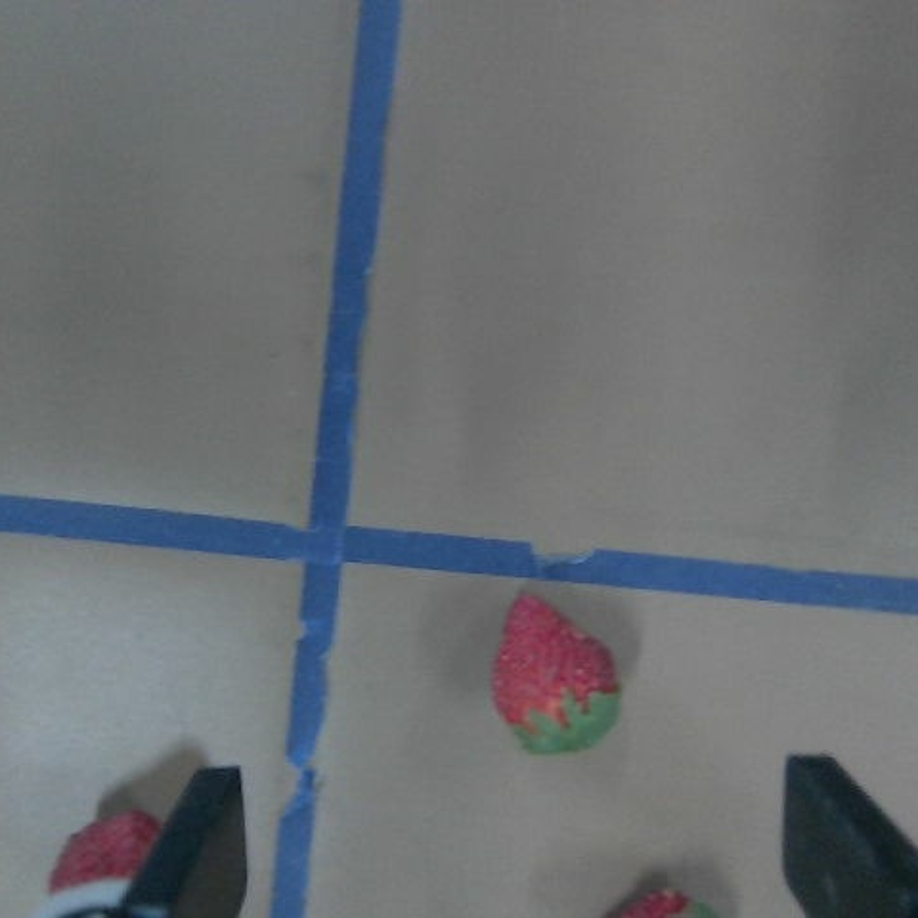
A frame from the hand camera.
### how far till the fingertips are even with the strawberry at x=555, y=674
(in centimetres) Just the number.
5.0

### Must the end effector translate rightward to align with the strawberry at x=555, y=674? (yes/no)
yes

